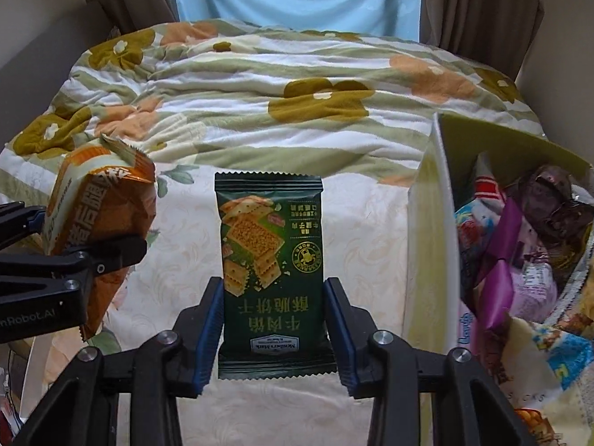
Prompt: Quick check: width of the dark green cracker packet at (x=272, y=259)?
Response: 4.1 cm

Prompt: Depth-wise, the box at (x=441, y=188) or the dark green cracker packet at (x=272, y=259): which comes first?
Response: the dark green cracker packet

